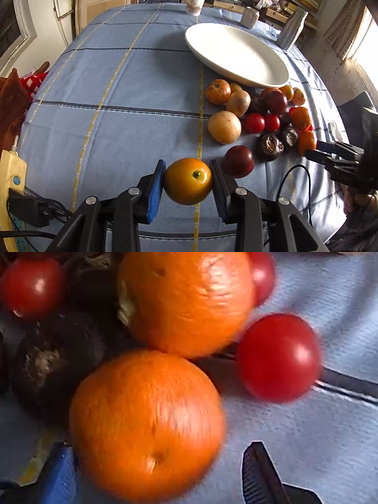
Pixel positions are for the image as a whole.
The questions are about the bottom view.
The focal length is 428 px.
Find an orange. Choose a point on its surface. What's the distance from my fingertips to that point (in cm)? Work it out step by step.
Where the fingertips would meet: at (165, 463), depth: about 12.9 cm
Orange: at (147, 424), depth: about 11.1 cm
Forward = object depth - fingertip depth = 11.1 - 12.9 = -1.8 cm
Right of the fingertips: about -0.5 cm
Down from the fingertips: about -1.6 cm
Total distance = sqrt(forward^2 + right^2 + down^2) = sqrt((-1.8)^2 + (-0.5)^2 + (-1.6)^2) = 2.5 cm
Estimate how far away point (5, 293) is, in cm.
16.9
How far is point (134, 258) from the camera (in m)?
0.132
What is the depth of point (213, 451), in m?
0.116
